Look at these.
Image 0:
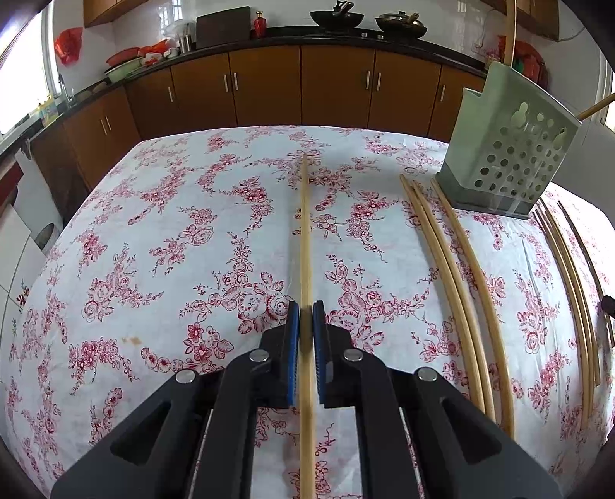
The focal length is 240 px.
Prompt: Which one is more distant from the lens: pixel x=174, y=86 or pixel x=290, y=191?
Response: pixel x=174, y=86

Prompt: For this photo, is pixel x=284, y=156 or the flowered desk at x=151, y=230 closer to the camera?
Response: flowered desk at x=151, y=230

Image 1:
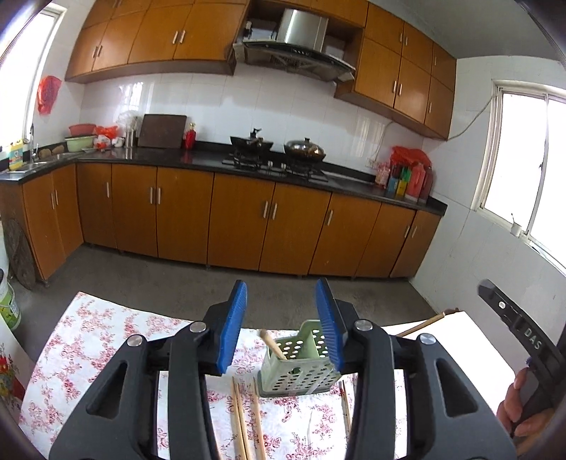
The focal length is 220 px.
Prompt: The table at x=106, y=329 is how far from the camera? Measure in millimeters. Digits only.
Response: 280

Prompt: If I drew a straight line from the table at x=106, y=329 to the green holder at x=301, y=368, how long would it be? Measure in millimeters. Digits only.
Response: 361

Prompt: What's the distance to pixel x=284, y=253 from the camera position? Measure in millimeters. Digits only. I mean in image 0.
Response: 152

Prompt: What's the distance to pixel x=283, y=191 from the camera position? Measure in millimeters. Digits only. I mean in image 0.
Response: 193

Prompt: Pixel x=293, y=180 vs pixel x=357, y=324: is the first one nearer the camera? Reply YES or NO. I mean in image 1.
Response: NO

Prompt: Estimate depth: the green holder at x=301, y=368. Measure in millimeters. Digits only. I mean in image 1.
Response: 232

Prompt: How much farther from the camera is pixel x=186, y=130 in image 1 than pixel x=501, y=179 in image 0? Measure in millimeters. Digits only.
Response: 1375

